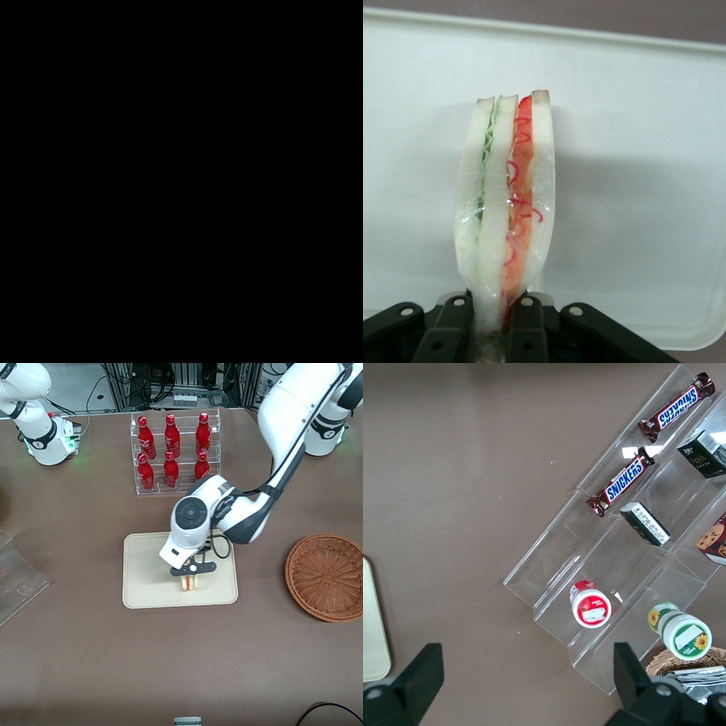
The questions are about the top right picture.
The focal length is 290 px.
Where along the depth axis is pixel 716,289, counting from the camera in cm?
approx. 28.7 cm
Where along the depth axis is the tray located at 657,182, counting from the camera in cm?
approx. 25.3 cm
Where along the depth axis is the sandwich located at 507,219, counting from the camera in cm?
approx. 12.6 cm
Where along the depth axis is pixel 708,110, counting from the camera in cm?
approx. 24.2 cm
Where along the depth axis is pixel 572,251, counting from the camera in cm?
approx. 26.2 cm
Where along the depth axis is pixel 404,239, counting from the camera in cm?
approx. 24.5 cm
